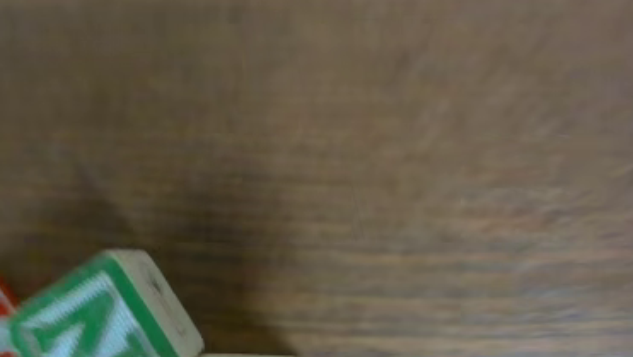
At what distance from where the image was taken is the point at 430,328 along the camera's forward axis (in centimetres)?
14.6

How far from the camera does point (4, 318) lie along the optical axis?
0.13 meters

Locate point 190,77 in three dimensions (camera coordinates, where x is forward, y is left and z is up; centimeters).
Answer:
(15.2, 3.5, 2.8)

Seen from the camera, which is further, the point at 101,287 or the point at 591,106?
the point at 591,106

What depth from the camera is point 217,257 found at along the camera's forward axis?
145 mm

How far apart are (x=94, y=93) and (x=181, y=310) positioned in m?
0.07

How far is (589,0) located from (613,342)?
3.51 inches

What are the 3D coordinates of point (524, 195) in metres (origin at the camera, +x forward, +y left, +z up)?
(0.152, -0.053, -0.005)

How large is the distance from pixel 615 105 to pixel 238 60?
3.92 inches

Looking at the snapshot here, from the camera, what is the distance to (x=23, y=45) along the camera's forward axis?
0.493ft

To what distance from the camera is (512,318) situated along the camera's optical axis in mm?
147

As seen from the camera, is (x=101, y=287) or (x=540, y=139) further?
(x=540, y=139)

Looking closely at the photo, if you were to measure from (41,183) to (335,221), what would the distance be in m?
0.08

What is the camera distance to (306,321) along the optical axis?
0.473 ft

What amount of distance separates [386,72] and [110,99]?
0.249 feet

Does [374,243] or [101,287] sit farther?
[374,243]

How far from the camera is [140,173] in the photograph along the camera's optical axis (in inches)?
5.79

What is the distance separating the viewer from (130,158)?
14.8 cm

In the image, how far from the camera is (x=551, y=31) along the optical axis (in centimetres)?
15.9

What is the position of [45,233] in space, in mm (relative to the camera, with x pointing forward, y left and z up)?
(143, 75, -15)

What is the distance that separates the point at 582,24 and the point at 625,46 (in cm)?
1.2
